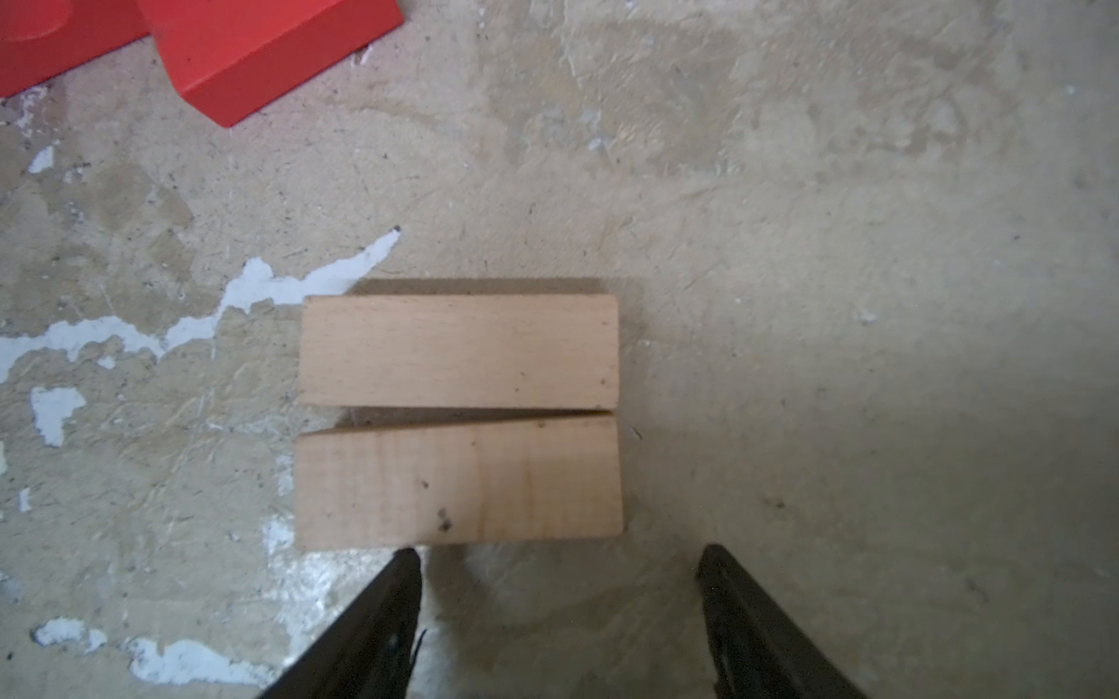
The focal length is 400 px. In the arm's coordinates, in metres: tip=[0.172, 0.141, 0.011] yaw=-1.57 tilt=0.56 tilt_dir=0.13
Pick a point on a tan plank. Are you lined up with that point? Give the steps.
Tan plank: at (386, 350)
Spot straight below the gripper: (555, 562)
Gap right in the image ≈ -0.037 m
Gap up in the image ≈ 0.049 m
Image right, in the arm's axes = (cos(yaw), sin(yaw)) = (cos(-1.57), sin(-1.57)) = (0.001, -1.000)
Image up, in the arm's axes = (-sin(yaw), cos(yaw)) = (1.000, 0.001)
Move = gap right * image right + gap up * image up = -0.037 * (0.001, -1.000) + 0.049 * (1.000, 0.001) = (0.049, 0.037) m
Goal = tip + move = (0.172, 0.141) + (0.049, 0.037) = (0.221, 0.178) m
Length of the move = sqrt(0.049^2 + 0.037^2) = 0.061 m
Lined up (within 0.02 m)? 0.061 >= 0.02, so no
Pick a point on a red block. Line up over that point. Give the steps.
Red block: at (239, 49)
Spot straight below the gripper: (555, 562)
Gap right in the image ≈ -0.079 m
Gap up in the image ≈ 0.121 m
Image right, in the arm's axes = (cos(yaw), sin(yaw)) = (cos(-1.57), sin(-1.57)) = (0.001, -1.000)
Image up, in the arm's axes = (-sin(yaw), cos(yaw)) = (1.000, 0.001)
Move = gap right * image right + gap up * image up = -0.079 * (0.001, -1.000) + 0.121 * (1.000, 0.001) = (0.121, 0.079) m
Goal = tip + move = (0.172, 0.141) + (0.121, 0.079) = (0.293, 0.220) m
Length of the move = sqrt(0.121^2 + 0.079^2) = 0.145 m
Lined up to begin with (within 0.02 m)? 0.145 >= 0.02, so no
